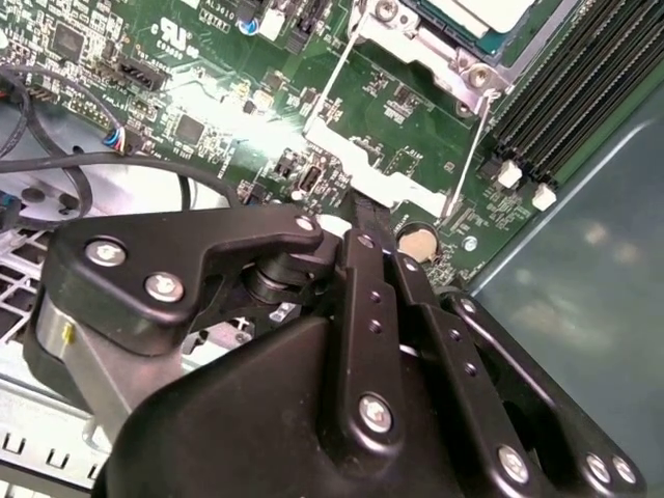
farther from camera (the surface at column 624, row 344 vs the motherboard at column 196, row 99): motherboard at column 196, row 99
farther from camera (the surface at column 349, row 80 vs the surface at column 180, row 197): surface at column 180, row 197
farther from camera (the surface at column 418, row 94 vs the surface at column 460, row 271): surface at column 460, row 271
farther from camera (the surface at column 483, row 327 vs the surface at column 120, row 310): surface at column 483, row 327
